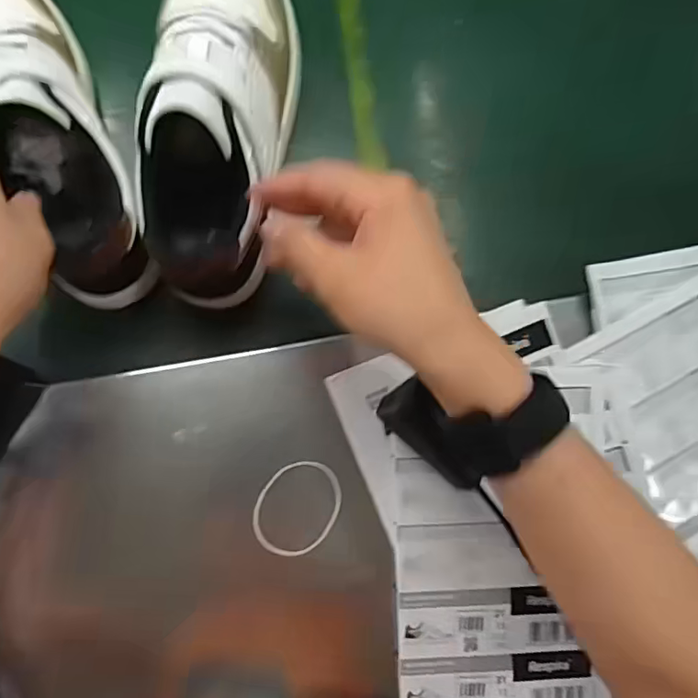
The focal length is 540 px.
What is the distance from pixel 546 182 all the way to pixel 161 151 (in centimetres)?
67.3

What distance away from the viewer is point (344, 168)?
0.274 meters

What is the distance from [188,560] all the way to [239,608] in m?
0.063

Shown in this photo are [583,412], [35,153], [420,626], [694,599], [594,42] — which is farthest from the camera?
[594,42]

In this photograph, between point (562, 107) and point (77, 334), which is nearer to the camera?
point (77, 334)

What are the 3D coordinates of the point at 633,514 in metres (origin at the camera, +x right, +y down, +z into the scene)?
(0.129, 0.079, 0.258)

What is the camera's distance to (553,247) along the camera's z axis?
2.775 ft

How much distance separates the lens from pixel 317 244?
270 millimetres

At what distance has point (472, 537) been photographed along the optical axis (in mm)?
337

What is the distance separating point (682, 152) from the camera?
708mm

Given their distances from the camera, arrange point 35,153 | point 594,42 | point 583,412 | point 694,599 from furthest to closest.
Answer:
1. point 594,42
2. point 583,412
3. point 35,153
4. point 694,599

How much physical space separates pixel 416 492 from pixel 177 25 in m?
0.301

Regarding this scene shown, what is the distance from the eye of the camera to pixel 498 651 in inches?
13.45

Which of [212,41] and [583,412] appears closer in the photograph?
[212,41]

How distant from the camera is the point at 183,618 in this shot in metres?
0.425

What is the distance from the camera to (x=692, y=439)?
1.282ft

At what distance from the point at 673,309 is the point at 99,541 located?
0.451m

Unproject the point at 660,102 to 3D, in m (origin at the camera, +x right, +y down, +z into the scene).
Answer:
(0.353, -0.276, 0.727)

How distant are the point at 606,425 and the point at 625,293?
0.089 metres

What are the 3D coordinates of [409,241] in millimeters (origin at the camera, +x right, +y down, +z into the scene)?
(25, -46, 256)

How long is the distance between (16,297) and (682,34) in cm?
75.7

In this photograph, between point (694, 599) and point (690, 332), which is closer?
point (694, 599)

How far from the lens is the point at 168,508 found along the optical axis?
44.1cm
